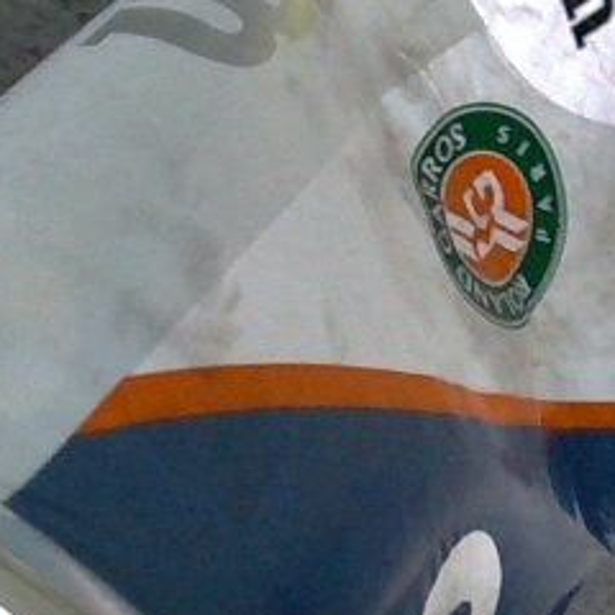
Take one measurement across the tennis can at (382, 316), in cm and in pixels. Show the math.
Actual size ≈ 8.9 cm
Endpoints: (104, 10), (600, 557)
Size in the image = sqrt((600 - 104)^2 + (557 - 10)^2) = 738 px
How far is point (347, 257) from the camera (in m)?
0.10
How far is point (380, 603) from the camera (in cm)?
8.9
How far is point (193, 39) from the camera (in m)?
0.10
